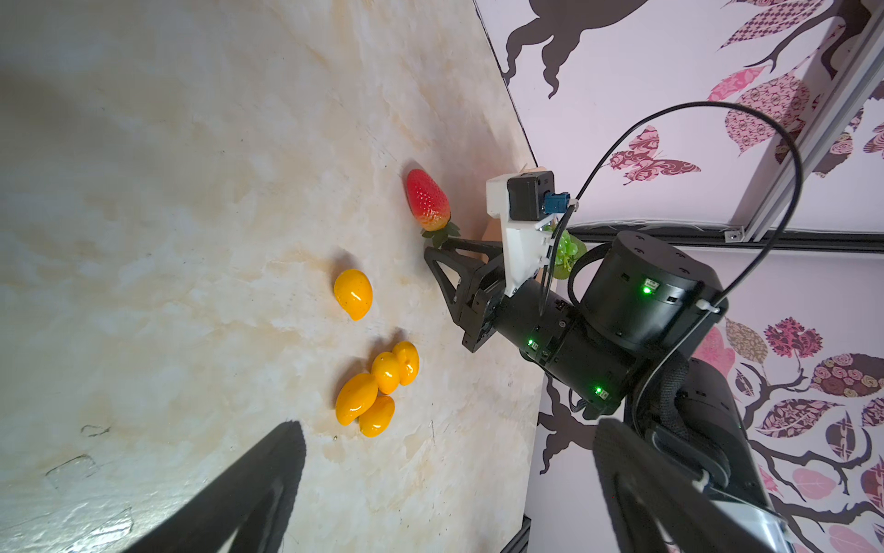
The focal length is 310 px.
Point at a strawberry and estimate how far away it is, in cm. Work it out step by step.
Location: (428, 200)
Edge pixels: (413, 169), (445, 239)
Size in pixels = sqrt((445 - 413)^2 + (239 - 169)^2) = 77 px
Actual size: about 7.8 cm
Depth = focal length * actual size / size in pixels = 310 * 7.8 / 77 = 31.4 cm
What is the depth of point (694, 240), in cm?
82.3
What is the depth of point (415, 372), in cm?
29.6
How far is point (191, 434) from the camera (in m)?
0.163
